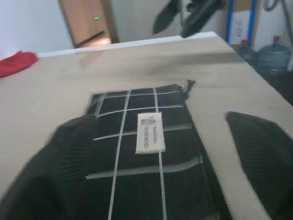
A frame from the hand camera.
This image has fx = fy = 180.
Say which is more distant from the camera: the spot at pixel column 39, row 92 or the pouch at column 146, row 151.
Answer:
the spot at pixel column 39, row 92
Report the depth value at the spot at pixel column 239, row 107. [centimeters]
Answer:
around 22.0 centimeters
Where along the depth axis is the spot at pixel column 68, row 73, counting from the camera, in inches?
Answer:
around 18.1 inches
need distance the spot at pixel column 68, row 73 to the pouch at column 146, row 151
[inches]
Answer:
around 15.0 inches
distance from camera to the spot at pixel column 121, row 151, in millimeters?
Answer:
around 169 millimeters
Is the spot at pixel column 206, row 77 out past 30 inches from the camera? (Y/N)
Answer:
N
